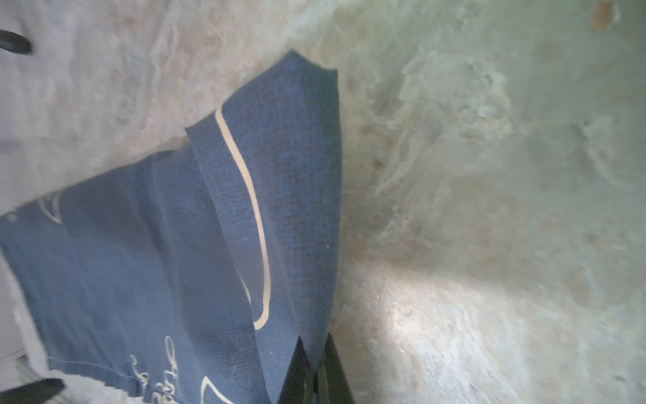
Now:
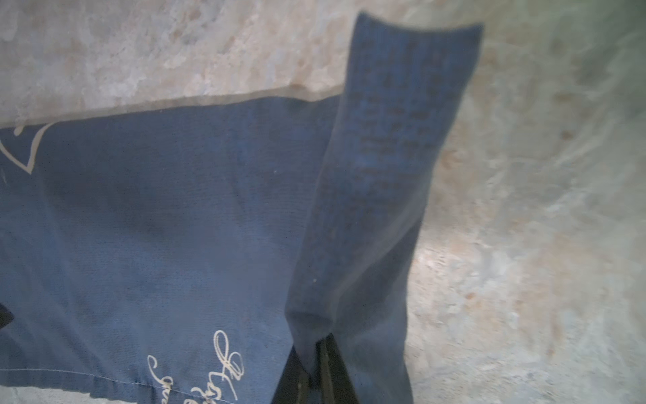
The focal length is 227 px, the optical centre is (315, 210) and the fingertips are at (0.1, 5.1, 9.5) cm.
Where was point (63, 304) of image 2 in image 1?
[87, 314]
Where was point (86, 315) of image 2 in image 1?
[97, 323]
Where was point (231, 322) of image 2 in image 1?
[173, 329]
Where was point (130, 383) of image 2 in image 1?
[125, 376]
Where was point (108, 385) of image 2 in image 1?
[114, 377]
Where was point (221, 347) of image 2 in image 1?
[169, 350]
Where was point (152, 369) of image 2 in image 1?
[134, 366]
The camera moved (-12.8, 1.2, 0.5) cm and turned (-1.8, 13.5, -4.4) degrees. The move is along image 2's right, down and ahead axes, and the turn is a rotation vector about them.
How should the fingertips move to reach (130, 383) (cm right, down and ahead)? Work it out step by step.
In image 1: (125, 376)
Lens distortion: small
Without the rotation = (125, 376) rotated by (1.8, -13.5, 4.4) degrees = (-1, 390)
Disparity in x = -1 - 130 = -131 px
Pixels from centre = -1 - 315 = -316 px
Depth = (focal length * move right - pixels from centre * move ahead) / disparity = (227 * (-12.8) - (-316) * 0.5) / (-131) = (-2905.6 - (-158)) / (-131) = -2747.6 / (-131) = 21.0 cm
Right of the camera ≈ -17.2 cm
Down from the camera ≈ 15.0 cm
From the fingertips = (right, down, depth) - fingertips = (-17.2, 15.0, 21.0) - (0.1, 5.1, 9.5) = (-17.3, 9.9, 11.5) cm
Would closing now pinch that exact spot? no
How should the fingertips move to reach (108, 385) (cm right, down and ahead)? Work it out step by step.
In image 1: (114, 377)
Lens distortion: small
Without the rotation = (114, 377) rotated by (1.8, -13.5, 4.4) degrees = (-19, 393)
Disparity in x = -19 - 108 = -127 px
Pixels from centre = -19 - 315 = -334 px
Depth = (focal length * move right - pixels from centre * move ahead) / disparity = (227 * (-12.8) - (-334) * 0.5) / (-127) = (-2905.6 - (-167)) / (-127) = -2738.6 / (-127) = 21.6 cm
Right of the camera ≈ -19.8 cm
Down from the camera ≈ 15.7 cm
From the fingertips = (right, down, depth) - fingertips = (-19.8, 15.7, 21.6) - (0.1, 5.1, 9.5) = (-19.9, 10.6, 12.1) cm
Would closing now pinch that exact spot? no
